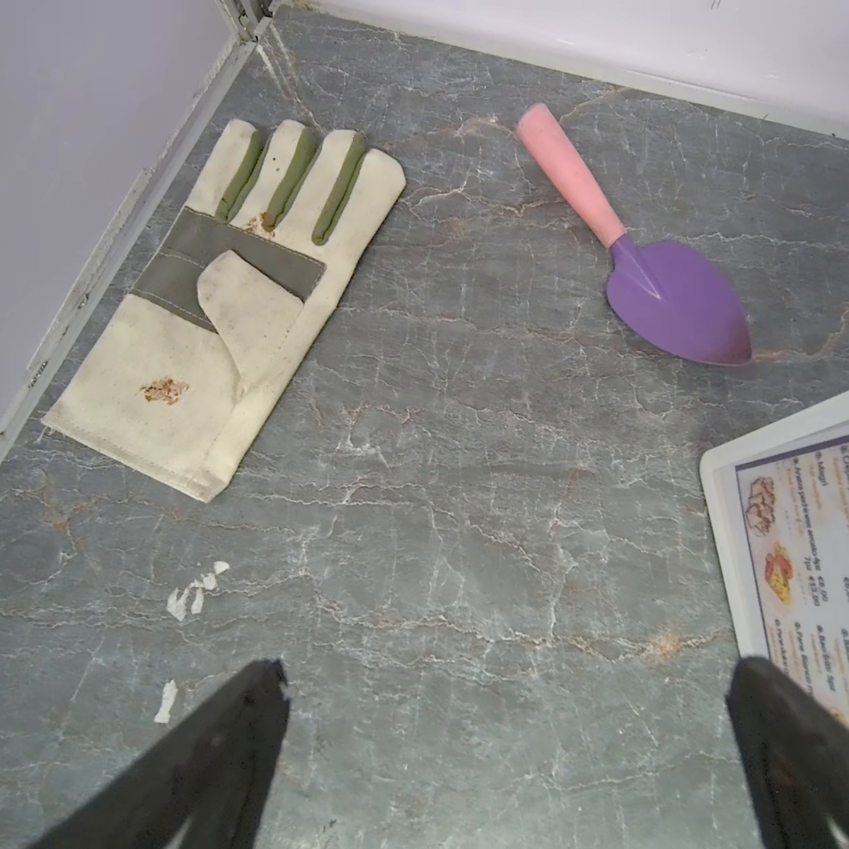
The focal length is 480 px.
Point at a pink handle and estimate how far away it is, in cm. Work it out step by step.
Pixel: (540, 131)
Edges: (526, 112), (615, 241)
Size in pixels = √((615 - 526)² + (241 - 112)²) = 157 px
True size ≈ 10.1 cm
Depth = focal length · true size / size in pixels = 480 · 10.1 / 157 = 30.9 cm
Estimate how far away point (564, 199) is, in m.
0.348
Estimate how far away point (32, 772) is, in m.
0.252
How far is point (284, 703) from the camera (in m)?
0.100
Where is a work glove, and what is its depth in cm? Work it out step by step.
Pixel: (181, 378)
Edges: (127, 464), (330, 133)
Size in pixels = √((330 - 127)² + (464 - 133)²) = 388 px
True size ≈ 25.3 cm
Depth = focal length · true size / size in pixels = 480 · 25.3 / 388 = 31.3 cm
